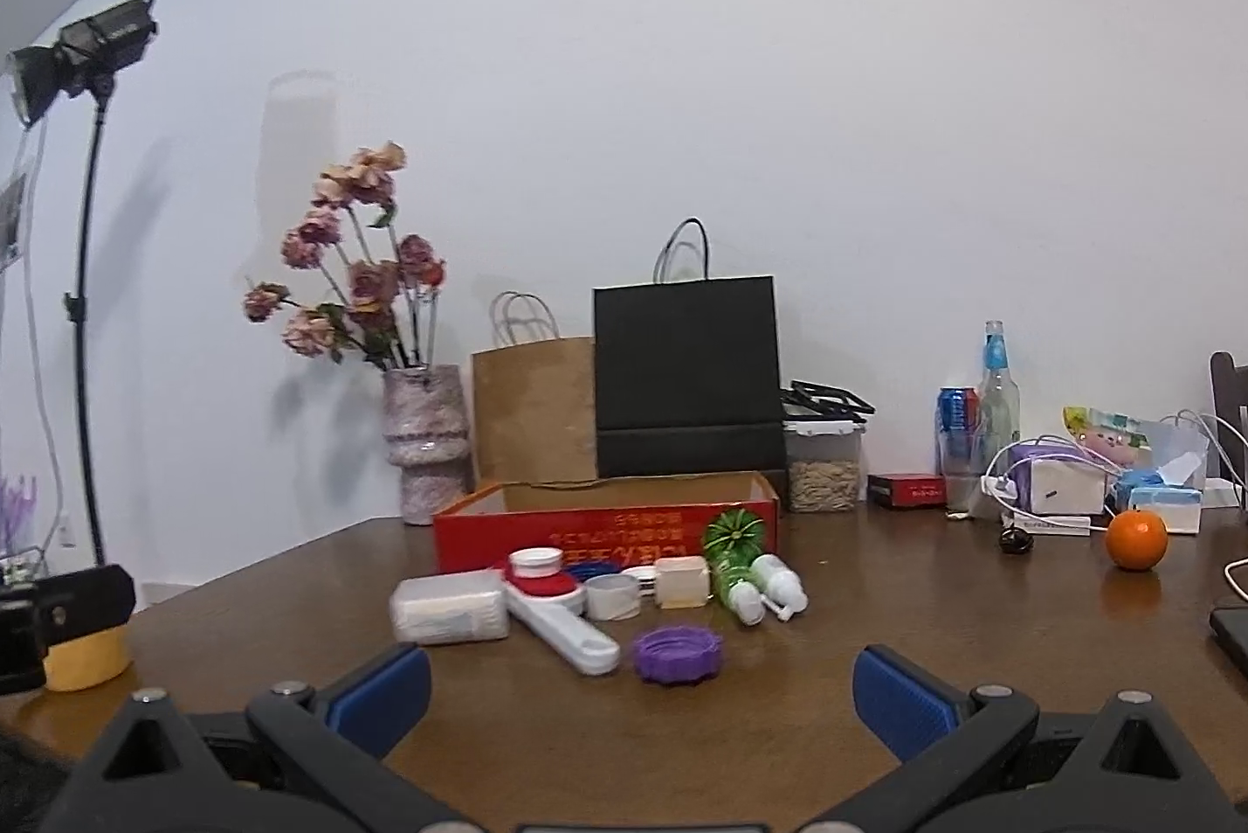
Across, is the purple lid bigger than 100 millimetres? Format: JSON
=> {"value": false}
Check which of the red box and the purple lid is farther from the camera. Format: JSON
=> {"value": "red box"}
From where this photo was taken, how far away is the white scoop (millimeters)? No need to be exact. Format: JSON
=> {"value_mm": 417}
